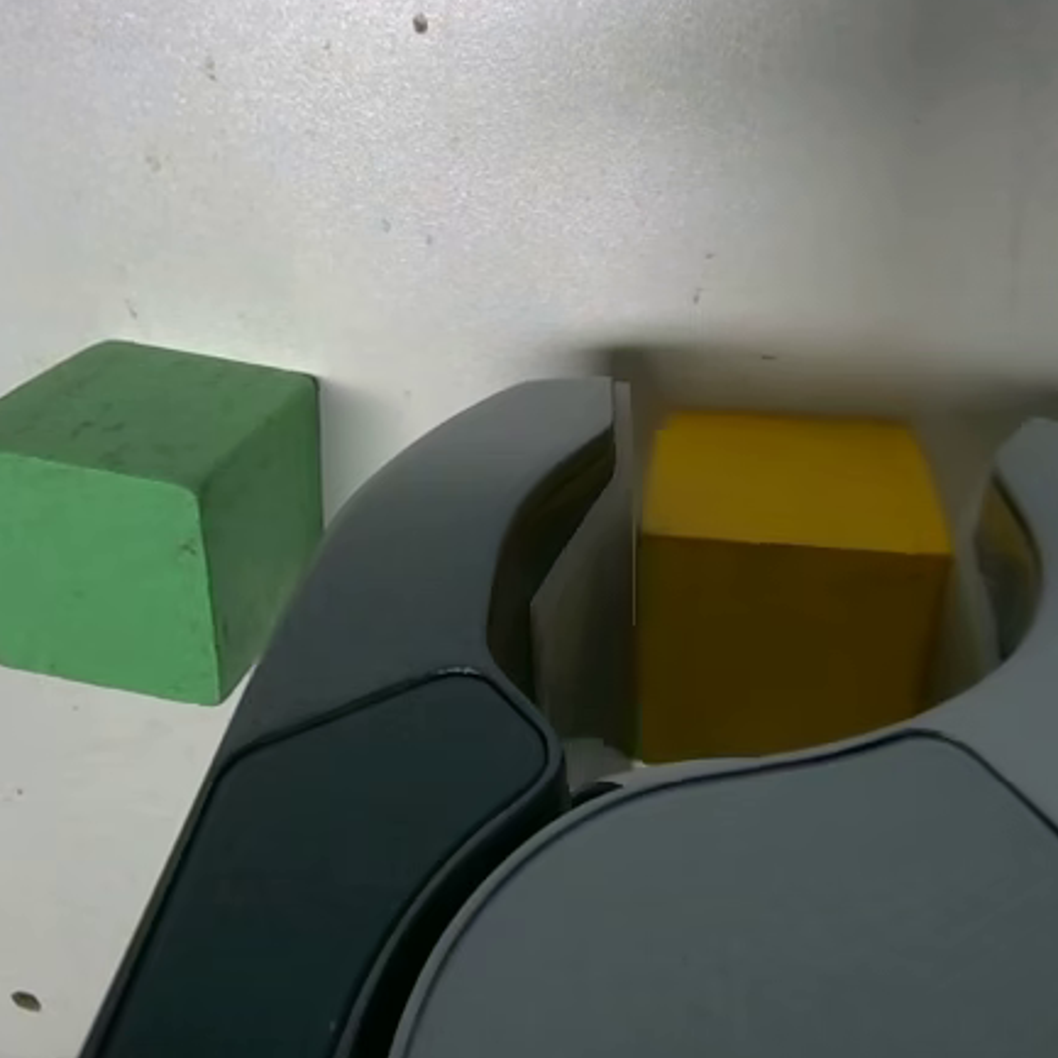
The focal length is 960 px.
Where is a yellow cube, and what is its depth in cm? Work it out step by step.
Position in the image: (795, 543)
Endpoints: (638, 587), (944, 587)
Apparent size = 944 - 638 = 306 px
Physical size ~ 3.7 cm
Distance = focal length * physical size / apparent size = 960 * 3.7 / 306 = 11.6 cm
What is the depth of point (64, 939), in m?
0.256
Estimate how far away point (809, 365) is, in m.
0.145
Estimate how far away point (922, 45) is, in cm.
12.1
